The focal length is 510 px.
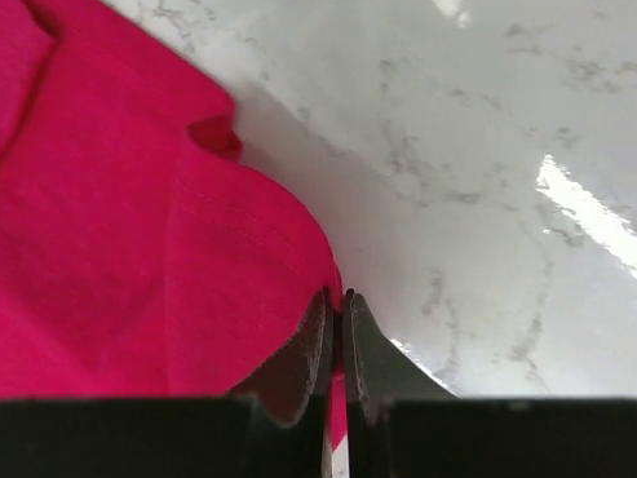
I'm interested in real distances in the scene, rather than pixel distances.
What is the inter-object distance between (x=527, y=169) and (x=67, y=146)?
6.39 inches

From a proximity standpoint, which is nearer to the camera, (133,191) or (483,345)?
(483,345)

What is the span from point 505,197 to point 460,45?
0.159ft

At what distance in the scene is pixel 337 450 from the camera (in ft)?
0.34

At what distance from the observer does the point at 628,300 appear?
0.15 meters

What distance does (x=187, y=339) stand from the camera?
0.596ft

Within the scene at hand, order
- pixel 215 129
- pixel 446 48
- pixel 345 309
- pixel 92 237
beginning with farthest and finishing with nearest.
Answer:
pixel 92 237 > pixel 215 129 > pixel 446 48 > pixel 345 309

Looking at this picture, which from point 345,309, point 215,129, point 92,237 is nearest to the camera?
point 345,309

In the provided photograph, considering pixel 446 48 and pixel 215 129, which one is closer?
pixel 446 48

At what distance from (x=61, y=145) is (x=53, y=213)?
26mm

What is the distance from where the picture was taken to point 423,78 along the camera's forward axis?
15.6 centimetres

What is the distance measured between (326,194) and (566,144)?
7.7cm

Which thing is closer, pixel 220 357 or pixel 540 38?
pixel 540 38

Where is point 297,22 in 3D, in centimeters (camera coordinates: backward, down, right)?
(-16.5, -7.1, -0.7)

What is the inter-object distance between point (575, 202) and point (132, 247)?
15.3cm

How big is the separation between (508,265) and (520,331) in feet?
0.07

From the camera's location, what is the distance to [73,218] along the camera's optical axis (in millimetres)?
195

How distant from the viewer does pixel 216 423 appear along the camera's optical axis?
0.03 m

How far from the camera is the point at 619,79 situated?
0.14 m

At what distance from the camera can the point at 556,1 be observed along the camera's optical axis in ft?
0.46

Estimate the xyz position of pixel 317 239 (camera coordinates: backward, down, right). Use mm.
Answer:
(-160, 0, 0)

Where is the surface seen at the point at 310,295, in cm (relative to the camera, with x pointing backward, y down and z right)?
(-16.4, 1.8, -0.2)

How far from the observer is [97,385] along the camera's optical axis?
20.3 cm
